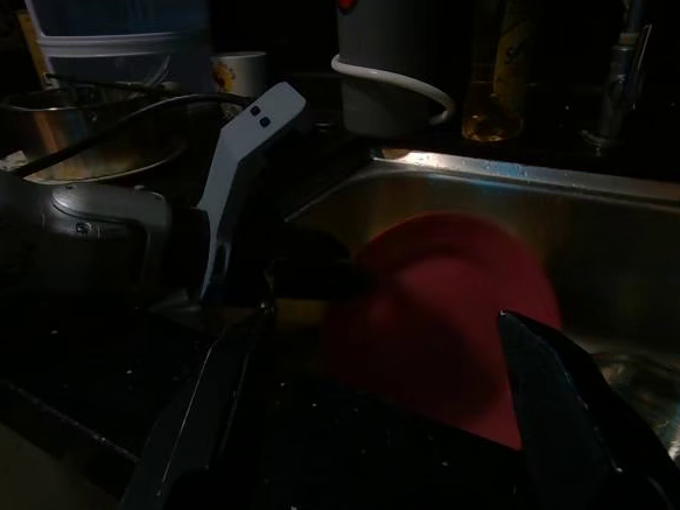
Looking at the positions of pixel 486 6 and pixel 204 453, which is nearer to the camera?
pixel 204 453

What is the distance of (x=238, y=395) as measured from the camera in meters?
0.077

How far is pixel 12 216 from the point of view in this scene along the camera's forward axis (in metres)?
0.209

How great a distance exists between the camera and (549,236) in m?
0.477

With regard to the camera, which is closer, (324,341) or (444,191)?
(324,341)

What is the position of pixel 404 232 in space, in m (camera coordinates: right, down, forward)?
(0.047, -0.016, 0.348)

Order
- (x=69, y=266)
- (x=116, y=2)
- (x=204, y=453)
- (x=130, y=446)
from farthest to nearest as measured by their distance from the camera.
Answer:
1. (x=116, y=2)
2. (x=69, y=266)
3. (x=130, y=446)
4. (x=204, y=453)

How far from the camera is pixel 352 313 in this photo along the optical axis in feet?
1.134

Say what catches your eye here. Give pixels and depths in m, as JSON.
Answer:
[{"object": "red plate", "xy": [442, 308], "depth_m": 0.351}]

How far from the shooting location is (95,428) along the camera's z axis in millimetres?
182

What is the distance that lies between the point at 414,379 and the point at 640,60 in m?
0.348

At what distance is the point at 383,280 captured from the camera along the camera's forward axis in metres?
0.352

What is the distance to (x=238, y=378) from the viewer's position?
8.0 cm

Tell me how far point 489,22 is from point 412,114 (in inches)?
4.68

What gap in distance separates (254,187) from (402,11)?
0.325m

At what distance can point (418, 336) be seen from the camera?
34.8 cm

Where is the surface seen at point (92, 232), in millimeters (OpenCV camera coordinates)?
(-118, -11, 227)

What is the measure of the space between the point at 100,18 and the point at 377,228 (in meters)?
0.436
